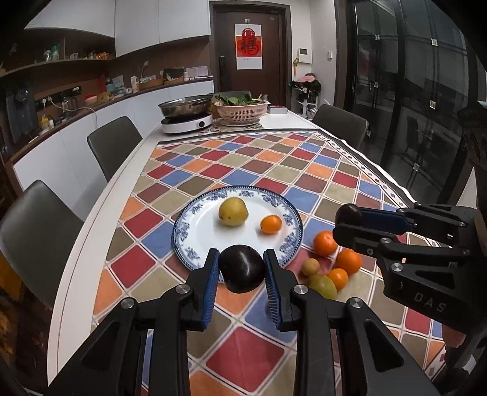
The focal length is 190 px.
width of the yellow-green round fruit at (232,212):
48 mm
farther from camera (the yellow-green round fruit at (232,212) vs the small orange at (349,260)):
the yellow-green round fruit
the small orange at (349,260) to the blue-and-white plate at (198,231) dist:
245 mm
